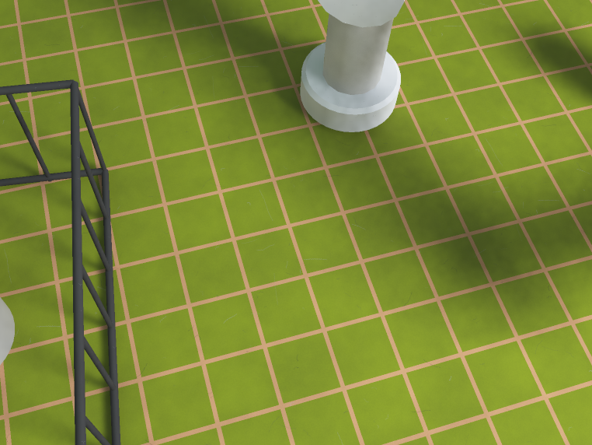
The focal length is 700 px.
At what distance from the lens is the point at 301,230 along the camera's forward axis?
62.3 centimetres

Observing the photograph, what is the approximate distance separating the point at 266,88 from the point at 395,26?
0.162 meters

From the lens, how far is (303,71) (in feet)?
2.204

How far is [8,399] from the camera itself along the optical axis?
21.27 inches

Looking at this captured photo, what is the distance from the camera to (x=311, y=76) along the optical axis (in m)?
0.666

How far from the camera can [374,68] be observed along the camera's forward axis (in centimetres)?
63.4

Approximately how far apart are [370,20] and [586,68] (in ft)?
0.986

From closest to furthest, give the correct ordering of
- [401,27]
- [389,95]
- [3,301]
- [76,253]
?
[76,253] < [3,301] < [389,95] < [401,27]

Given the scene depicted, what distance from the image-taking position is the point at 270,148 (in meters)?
0.666

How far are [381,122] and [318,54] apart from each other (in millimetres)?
90

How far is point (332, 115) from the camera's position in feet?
2.159

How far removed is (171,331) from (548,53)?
485 millimetres

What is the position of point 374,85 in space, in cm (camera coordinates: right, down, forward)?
(7.4, -12.9, 65.8)

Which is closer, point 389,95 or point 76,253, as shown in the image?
point 76,253

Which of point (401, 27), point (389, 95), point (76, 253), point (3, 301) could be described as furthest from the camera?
point (401, 27)

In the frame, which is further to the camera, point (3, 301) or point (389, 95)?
point (389, 95)

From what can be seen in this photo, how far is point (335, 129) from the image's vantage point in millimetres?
674

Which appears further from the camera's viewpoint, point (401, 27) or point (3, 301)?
point (401, 27)

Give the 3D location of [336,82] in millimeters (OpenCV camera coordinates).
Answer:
(37, -130, 650)

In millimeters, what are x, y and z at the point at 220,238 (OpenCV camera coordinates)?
(-66, 14, 616)

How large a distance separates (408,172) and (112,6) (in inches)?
14.30

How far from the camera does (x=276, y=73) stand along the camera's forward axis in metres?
0.711

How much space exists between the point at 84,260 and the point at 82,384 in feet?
0.649
